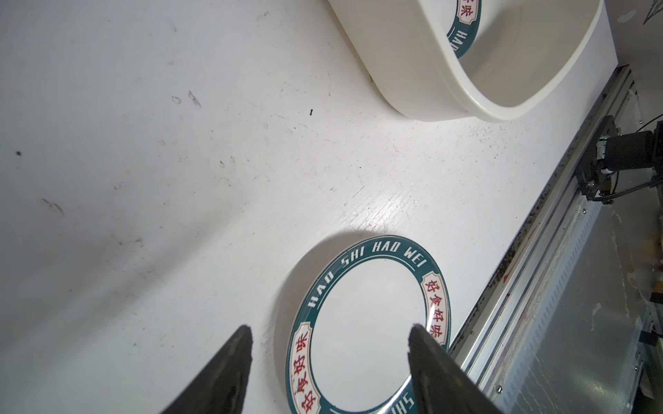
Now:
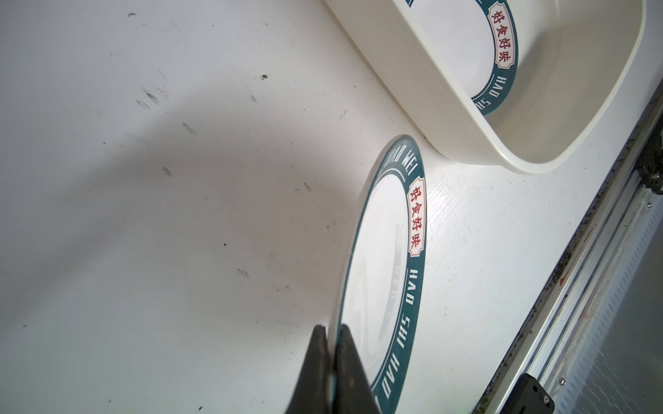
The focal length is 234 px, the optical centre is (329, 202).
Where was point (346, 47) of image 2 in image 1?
out of view
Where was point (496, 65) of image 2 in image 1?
[458, 19]
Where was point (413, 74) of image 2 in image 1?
out of view
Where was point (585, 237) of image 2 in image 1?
[529, 235]
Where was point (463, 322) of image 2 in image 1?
[398, 315]
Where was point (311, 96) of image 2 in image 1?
out of view
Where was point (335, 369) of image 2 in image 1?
on the gripper
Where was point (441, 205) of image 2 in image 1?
[384, 167]
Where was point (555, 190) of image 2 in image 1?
[506, 179]
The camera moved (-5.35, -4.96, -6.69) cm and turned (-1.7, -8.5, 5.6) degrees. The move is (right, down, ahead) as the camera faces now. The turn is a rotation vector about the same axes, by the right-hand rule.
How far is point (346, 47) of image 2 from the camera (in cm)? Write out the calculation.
In image 1: out of view, so can't triangulate
Depth ≈ 25.3 cm
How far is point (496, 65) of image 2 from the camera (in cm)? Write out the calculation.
In image 1: (458, 19)
Lens distortion: small, but non-square pixels can throw off triangulation
Depth ≈ 29.7 cm
